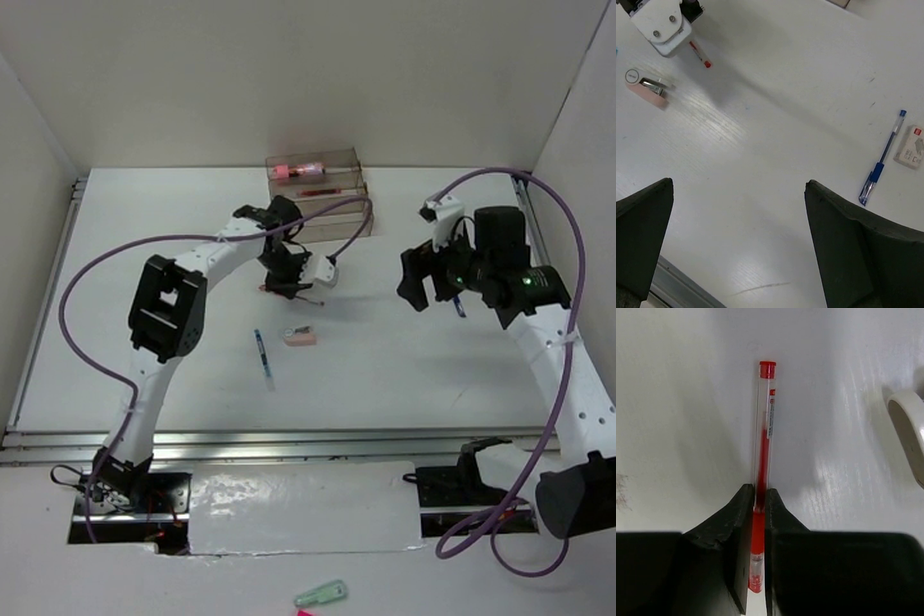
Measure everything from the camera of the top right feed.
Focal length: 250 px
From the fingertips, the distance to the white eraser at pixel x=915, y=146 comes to 31.4 cm.
